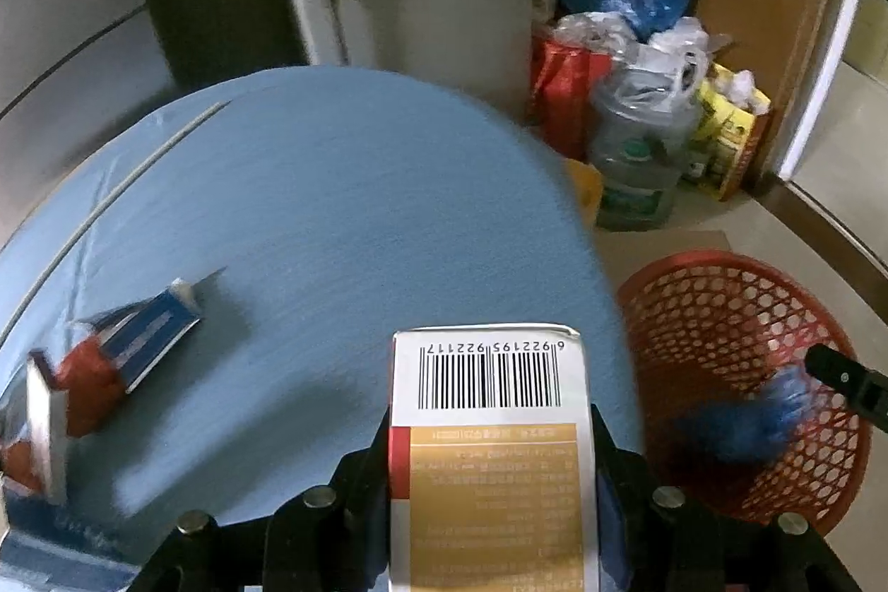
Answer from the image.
**Question:** Were the photo printed and hung upside down on a wall, which of the refrigerator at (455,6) or the barcode would be seen nearer the ceiling?
**Answer:** The barcode

**Question:** If the camera fired its flash, would the refrigerator catch more of that light than the barcode?
**Answer:** No

